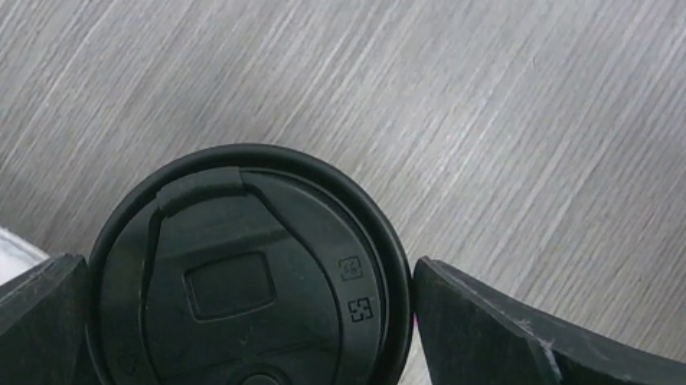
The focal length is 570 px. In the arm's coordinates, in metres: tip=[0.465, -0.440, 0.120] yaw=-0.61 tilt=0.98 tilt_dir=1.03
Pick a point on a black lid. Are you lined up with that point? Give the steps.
Black lid: at (251, 328)
Spot straight below the gripper: (250, 271)
Offset right in the image ≈ 0.001 m
Offset up in the image ≈ -0.014 m
Image right, in the arm's axes = (cos(yaw), sin(yaw)) = (cos(-0.61), sin(-0.61)) = (0.820, -0.573)
Image up, in the arm's axes = (-sin(yaw), cos(yaw)) = (0.573, 0.820)
Move = offset right · image right + offset up · image up = 0.001 · (0.820, -0.573) + (-0.014) · (0.573, 0.820) = (-0.007, -0.012) m
New position = tip + move = (0.465, -0.440) + (-0.007, -0.012) = (0.458, -0.452) m
Length of the move = √((-0.007)² + (-0.012)²) = 0.014 m
Lined up (within 0.02 m)? 0.014 < 0.02, so yes
